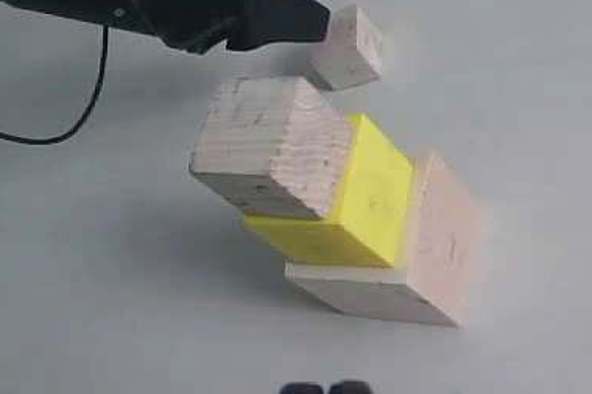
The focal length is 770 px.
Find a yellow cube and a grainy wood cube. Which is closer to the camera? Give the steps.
Yellow cube: pixel (359, 234), depth ≈ 37.0 cm
Grainy wood cube: pixel (273, 147), depth ≈ 32.7 cm
Compare the depths: 32.7 < 37.0
Closer to the camera: grainy wood cube
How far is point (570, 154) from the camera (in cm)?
46.5
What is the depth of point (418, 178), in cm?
41.5
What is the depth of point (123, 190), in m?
0.663
